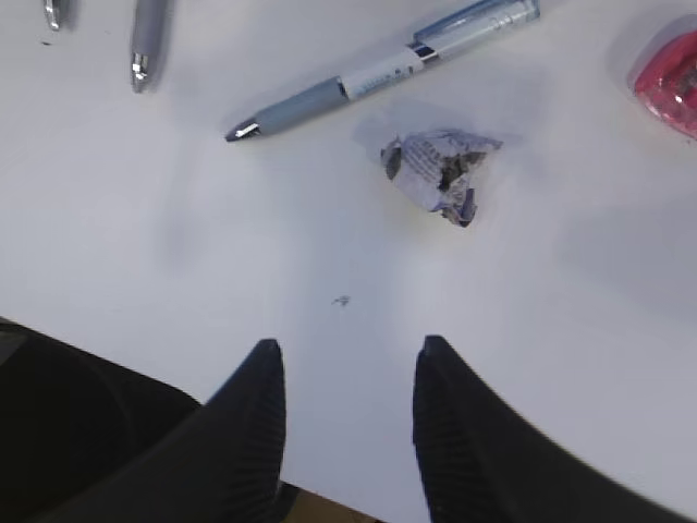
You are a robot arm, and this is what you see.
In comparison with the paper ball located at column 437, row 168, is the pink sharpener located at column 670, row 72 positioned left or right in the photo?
right
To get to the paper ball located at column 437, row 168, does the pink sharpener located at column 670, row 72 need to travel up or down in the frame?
down
